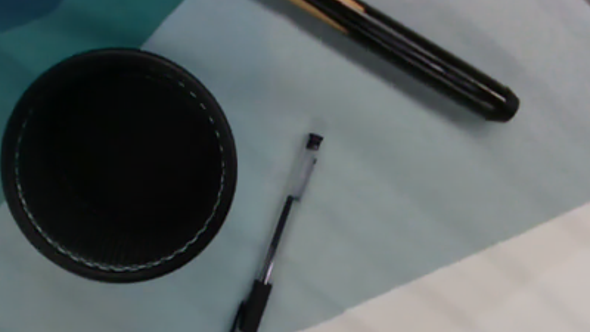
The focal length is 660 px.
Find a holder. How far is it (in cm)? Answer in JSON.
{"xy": [117, 163], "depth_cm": 34.8}
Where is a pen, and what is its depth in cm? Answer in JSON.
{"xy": [269, 263], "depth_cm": 36.6}
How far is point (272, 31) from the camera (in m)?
0.34
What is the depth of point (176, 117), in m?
0.35
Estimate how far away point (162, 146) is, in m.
0.35
